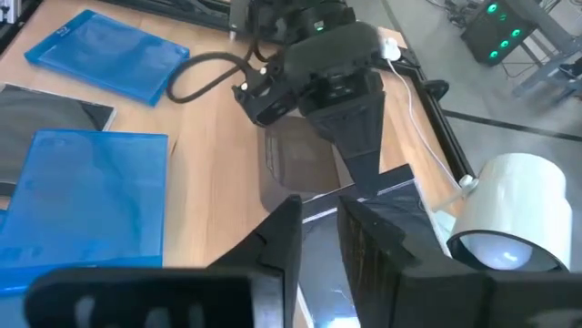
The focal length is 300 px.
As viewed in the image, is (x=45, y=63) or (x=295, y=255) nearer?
(x=295, y=255)

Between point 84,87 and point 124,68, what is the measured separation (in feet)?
0.194

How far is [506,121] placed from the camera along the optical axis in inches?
90.23

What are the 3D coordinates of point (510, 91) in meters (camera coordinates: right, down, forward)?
(1.981, -0.651, 2.617)

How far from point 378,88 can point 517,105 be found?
3013mm

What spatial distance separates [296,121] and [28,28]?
0.415m

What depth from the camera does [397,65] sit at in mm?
649

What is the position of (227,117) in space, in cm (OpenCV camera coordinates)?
(-9.4, -7.0, 44.8)

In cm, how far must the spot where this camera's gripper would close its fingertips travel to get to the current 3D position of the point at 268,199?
28.6

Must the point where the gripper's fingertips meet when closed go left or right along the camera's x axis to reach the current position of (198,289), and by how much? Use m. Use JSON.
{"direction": "left", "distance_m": 0.022}

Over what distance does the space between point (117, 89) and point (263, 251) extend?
0.433 meters

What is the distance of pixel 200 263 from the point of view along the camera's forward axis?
32.0 centimetres

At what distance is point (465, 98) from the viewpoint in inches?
90.50

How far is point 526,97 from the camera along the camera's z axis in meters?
2.650

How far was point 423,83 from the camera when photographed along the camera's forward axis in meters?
0.634

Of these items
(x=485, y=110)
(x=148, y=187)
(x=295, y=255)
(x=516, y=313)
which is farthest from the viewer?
(x=485, y=110)

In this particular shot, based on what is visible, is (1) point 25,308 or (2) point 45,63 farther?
(2) point 45,63

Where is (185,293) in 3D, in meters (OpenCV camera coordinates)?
(-0.013, 0.016, 0.036)

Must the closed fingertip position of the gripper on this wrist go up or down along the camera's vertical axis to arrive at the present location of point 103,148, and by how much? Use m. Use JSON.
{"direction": "up", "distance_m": 0.037}

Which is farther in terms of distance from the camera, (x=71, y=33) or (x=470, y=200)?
(x=71, y=33)

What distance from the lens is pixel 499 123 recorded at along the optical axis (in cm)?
226.0

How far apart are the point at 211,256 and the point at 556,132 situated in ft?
10.428

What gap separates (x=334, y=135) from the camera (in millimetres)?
228

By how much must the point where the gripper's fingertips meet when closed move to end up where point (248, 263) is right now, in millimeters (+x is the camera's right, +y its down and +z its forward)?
(-19, 2, -50)

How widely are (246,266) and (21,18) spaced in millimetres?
575

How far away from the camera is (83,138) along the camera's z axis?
0.340 meters

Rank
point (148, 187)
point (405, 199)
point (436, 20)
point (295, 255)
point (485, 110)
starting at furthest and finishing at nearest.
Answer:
1. point (436, 20)
2. point (485, 110)
3. point (148, 187)
4. point (405, 199)
5. point (295, 255)
